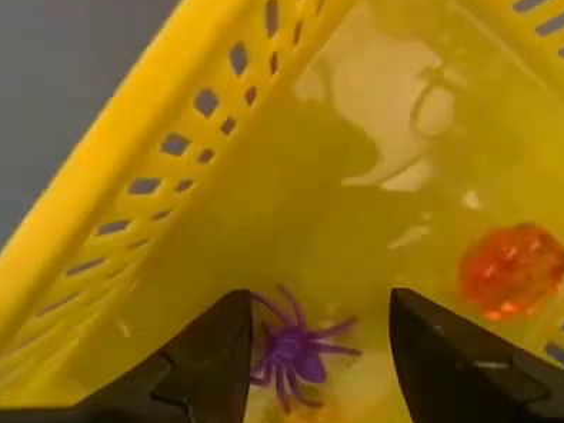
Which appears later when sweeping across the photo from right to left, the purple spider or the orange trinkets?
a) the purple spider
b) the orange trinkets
a
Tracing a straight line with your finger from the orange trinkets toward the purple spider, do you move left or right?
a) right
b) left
b
